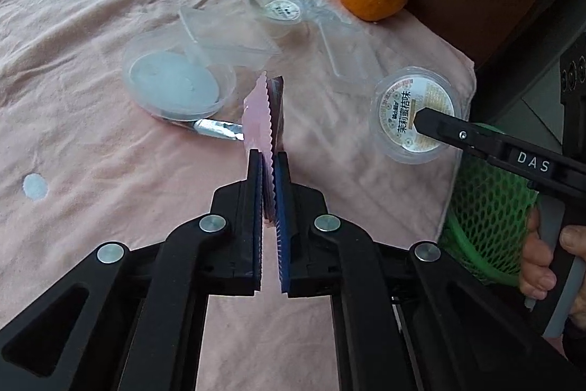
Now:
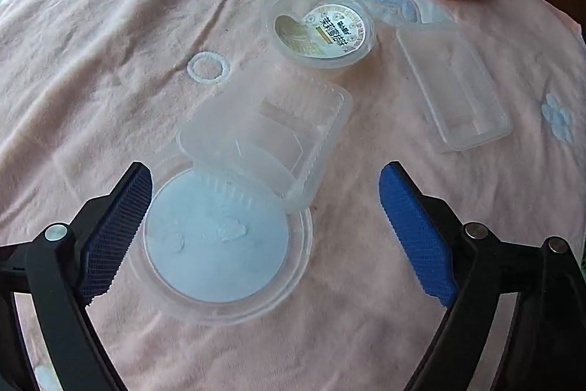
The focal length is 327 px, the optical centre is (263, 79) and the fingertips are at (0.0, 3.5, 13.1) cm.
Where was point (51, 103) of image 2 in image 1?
[98, 10]
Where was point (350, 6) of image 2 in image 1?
[295, 2]
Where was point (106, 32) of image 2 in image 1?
out of view
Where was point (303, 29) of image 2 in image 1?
[264, 9]
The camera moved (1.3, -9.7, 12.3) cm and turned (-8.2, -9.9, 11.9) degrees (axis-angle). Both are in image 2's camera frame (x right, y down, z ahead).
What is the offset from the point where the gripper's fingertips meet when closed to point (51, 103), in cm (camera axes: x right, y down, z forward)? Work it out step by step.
In image 1: (98, 10)
Lens distortion: too large to triangulate
Depth by eye ≈ 18.4 cm
Right of the camera ≈ -14.2 cm
Down from the camera ≈ 1.6 cm
Offset = (right, down, depth) - fingertips = (-14.2, 1.6, 18.4) - (0.0, 3.5, 13.1) = (-14.2, -1.9, 5.3) cm
Would the fingertips close on that exact spot? no
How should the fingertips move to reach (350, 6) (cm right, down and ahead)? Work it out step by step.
In image 1: (295, 2)
Lens distortion: small
With the camera's turn undone = (295, 2) rotated by (8.2, 9.9, -11.9) degrees = (333, -64)
Parallax in y = -64 - 6 = -70 px
Pixels from centre = -64 - 79 = -143 px
Depth = (focal length · move down - pixels from centre · move ahead) / parallax = (327 · (-9.7) - (-143) · 12.3) / (-70) = (-3171.9 - (-1758.9)) / (-70) = -1413 / (-70) = 20.2 cm
Right of the camera ≈ 5.6 cm
Down from the camera ≈ -4.7 cm
Offset = (right, down, depth) - fingertips = (5.6, -4.7, 20.2) - (0.0, 3.5, 13.1) = (5.6, -8.2, 7.1) cm
Would the fingertips close on that exact spot? no
